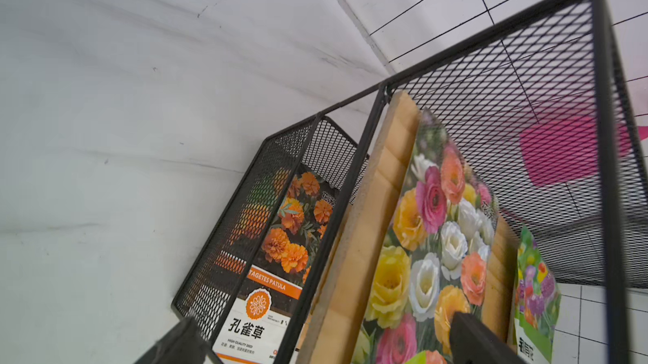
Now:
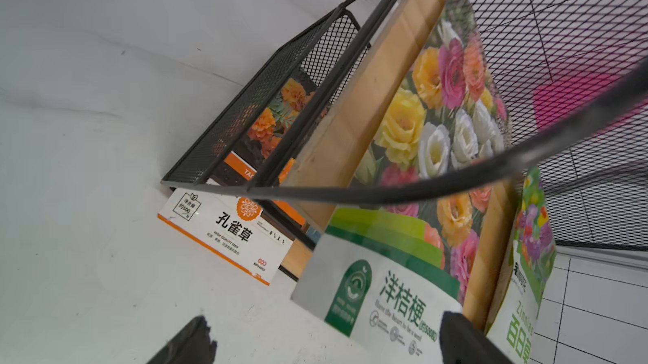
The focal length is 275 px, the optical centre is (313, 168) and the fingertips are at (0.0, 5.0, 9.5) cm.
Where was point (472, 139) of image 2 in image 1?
[460, 240]
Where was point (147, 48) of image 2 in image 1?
[133, 153]
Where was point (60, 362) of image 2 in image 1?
out of view
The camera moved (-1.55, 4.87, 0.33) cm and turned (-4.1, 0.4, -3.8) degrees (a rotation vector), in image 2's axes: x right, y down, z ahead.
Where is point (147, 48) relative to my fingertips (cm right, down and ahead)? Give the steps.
Match in image 1: (133, 153)
Lens distortion: small, but non-square pixels can throw off triangulation
Depth by eye ≈ 20.4 cm
Right of the camera ≈ -12.3 cm
Down from the camera ≈ -8.4 cm
From the fingertips = (right, down, depth) − fingertips = (-12.3, -8.4, 20.4) − (0.0, 5.0, 9.5) = (-12.3, -13.4, 10.9) cm
Between the fingers? no
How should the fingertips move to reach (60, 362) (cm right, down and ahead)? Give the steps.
Match in image 1: out of view, so can't triangulate
Depth by eye ≈ 17.8 cm
Right of the camera ≈ -16.5 cm
Down from the camera ≈ 11.8 cm
From the fingertips = (right, down, depth) − fingertips = (-16.5, 11.8, 17.8) − (0.0, 5.0, 9.5) = (-16.5, 6.8, 8.3) cm
Between the fingers? no
